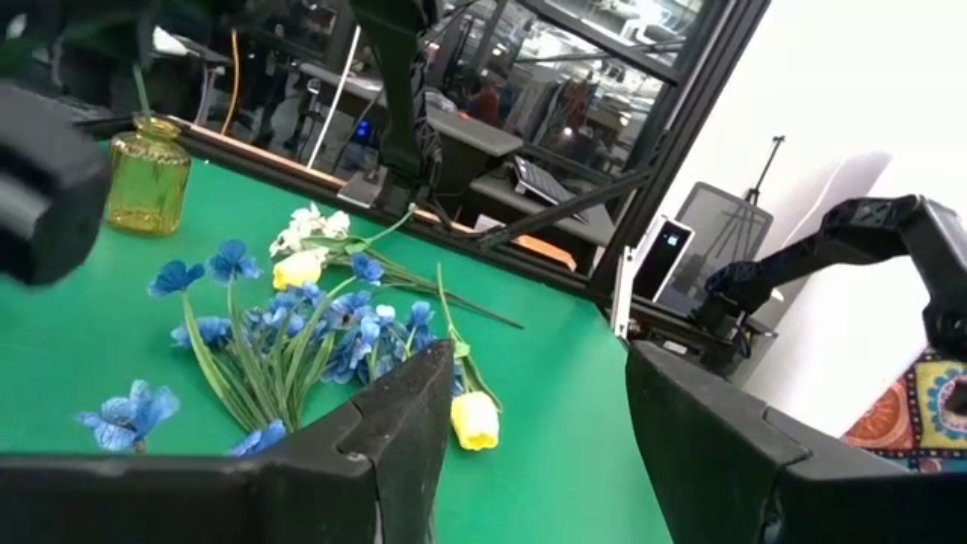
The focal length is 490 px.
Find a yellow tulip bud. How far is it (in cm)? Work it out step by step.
Position in the image: (475, 417)
Opposite edges: (474, 392), (474, 449)
Apparent size = 449 − 392 = 57 px
Real size ≈ 4.2 cm
Distance = focal length × real size / apparent size = 490 × 4.2 / 57 = 36.1 cm
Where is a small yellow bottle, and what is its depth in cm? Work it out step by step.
Position in the image: (148, 159)
Opposite edges: (146, 233), (152, 118)
Apparent size = √((152 − 146)² + (233 − 118)²) = 115 px
Real size ≈ 10.6 cm
Distance = focal length × real size / apparent size = 490 × 10.6 / 115 = 45.2 cm
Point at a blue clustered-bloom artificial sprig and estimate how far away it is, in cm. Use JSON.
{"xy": [299, 340], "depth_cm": 34.1}
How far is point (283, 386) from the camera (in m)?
0.316
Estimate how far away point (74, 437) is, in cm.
26.4
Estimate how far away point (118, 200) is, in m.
0.443
